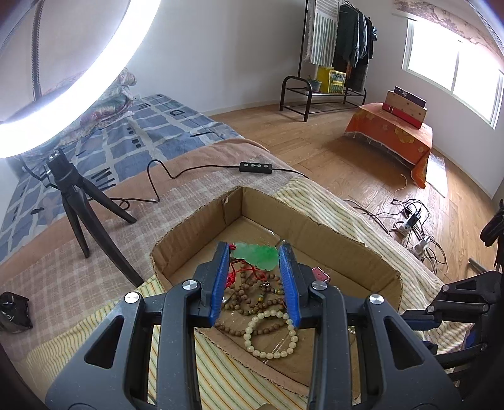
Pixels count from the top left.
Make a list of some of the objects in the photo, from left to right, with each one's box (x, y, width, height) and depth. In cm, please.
- blue patterned quilt: [0, 94, 242, 169], 64.1 cm
- open cardboard box: [151, 187, 251, 209], 30.1 cm
- brown wooden bead necklace: [214, 269, 72, 68], 20.5 cm
- black inline remote control: [239, 162, 33, 12], 40.7 cm
- white bead bracelet: [243, 309, 55, 51], 18.4 cm
- yellow box: [317, 67, 29, 27], 163.1 cm
- orange tablecloth: [345, 103, 87, 86], 98.8 cm

